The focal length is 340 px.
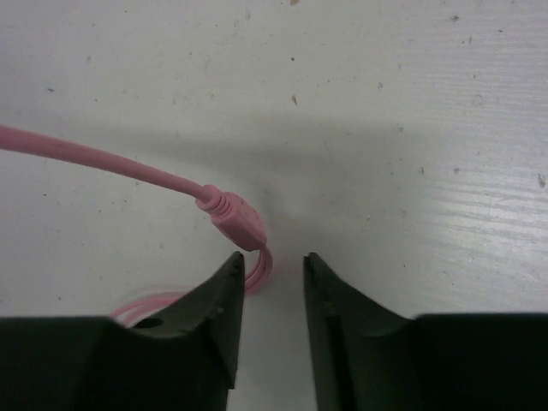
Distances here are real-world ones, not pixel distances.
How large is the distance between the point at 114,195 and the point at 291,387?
14.0cm

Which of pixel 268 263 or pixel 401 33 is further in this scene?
pixel 268 263

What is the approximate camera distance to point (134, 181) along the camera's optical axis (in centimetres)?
18.7

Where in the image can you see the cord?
(95, 154)

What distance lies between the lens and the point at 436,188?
0.135 meters

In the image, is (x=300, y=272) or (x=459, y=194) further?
(x=300, y=272)

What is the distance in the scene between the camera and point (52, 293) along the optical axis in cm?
21.3

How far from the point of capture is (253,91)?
0.160m

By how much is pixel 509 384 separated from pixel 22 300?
274mm

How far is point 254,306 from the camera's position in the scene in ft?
0.542

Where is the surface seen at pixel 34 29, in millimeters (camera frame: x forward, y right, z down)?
(209, -150, -112)

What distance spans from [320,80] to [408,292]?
0.099m

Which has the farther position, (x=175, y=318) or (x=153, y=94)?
(x=153, y=94)

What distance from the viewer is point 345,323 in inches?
2.84

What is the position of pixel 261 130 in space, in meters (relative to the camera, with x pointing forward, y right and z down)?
(0.160, -0.006, -0.037)

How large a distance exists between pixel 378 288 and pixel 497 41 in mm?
107

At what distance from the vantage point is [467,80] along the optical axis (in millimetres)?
129

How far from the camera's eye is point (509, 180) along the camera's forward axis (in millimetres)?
126
